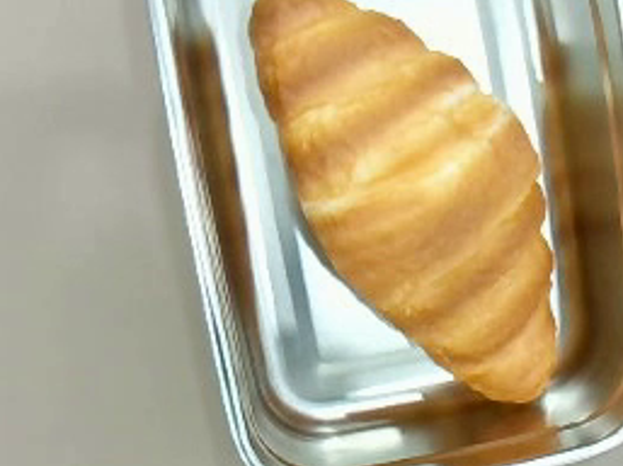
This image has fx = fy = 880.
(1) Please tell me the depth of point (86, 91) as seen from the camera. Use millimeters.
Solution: I'd say 278 millimeters.
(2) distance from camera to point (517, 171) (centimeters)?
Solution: It's roughly 25.7 centimeters from the lens.
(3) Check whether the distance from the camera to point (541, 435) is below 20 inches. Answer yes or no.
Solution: Yes
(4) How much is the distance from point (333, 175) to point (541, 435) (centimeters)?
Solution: About 10.9 centimeters, straight-line.
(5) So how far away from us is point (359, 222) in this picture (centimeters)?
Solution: About 25.5 centimeters.
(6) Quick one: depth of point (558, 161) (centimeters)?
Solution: That's 28.5 centimeters.
